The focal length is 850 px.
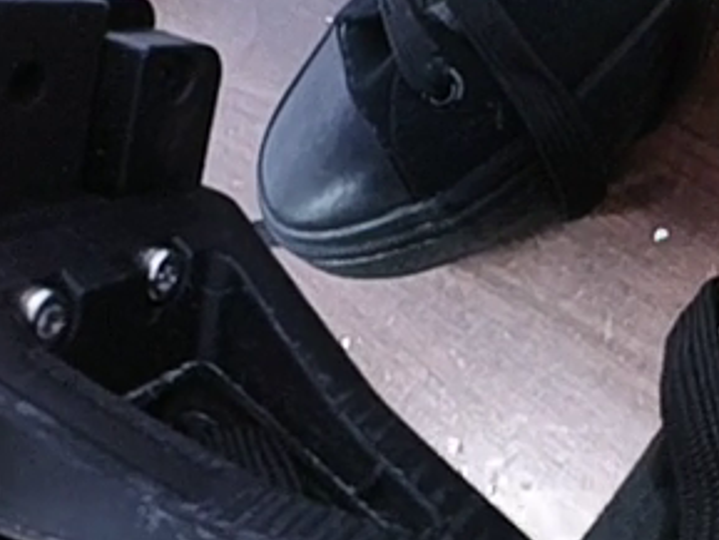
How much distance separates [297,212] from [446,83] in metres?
0.053

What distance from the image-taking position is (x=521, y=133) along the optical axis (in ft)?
0.575

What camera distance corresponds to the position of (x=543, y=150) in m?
0.171

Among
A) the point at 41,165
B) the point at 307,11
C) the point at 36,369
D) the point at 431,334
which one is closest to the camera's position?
the point at 36,369

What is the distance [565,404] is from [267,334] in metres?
0.105

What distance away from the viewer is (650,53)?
16.4 cm

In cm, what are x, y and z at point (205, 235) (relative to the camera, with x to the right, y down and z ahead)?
(-2.2, -0.5, 11.9)

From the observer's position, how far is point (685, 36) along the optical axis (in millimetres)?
162

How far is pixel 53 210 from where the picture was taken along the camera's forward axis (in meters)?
0.106

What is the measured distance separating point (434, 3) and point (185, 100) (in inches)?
3.05

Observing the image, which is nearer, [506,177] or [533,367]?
[506,177]

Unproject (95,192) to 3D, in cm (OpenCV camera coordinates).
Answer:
(-3.9, -1.1, 11.9)

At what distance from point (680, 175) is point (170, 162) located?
0.375 ft

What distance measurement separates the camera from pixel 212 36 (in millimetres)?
363

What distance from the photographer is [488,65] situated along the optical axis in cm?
17.0

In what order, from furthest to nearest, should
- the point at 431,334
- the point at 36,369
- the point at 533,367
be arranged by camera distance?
1. the point at 431,334
2. the point at 533,367
3. the point at 36,369

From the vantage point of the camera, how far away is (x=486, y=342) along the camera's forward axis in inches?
8.50

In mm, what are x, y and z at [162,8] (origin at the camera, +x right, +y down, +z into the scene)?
(-104, -132, 414)

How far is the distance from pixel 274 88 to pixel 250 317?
21.5cm

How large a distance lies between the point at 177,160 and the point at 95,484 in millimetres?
61

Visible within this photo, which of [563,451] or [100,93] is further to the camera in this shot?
[563,451]

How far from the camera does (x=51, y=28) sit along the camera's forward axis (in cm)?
10.3

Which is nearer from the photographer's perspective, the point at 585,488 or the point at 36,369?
the point at 36,369
